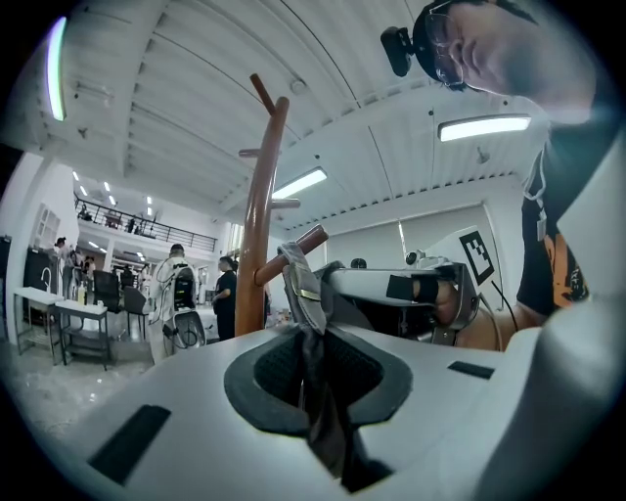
depth separation the peg at <312, 239> to the surface at <196, 245> ... 20.6 feet.
the surface at <313, 258> observed depth ... 12.8 feet.
dist the surface at <217, 149> to the peg at <312, 239> ... 7.5 feet.
camera depth of the surface at <178, 216> ... 18.4 feet.
relative depth the surface at <415, 213> wrt the surface at <217, 149> ... 3.4 feet.
spatial distance the surface at <258, 145> to the surface at <178, 216> ... 23.6 feet.
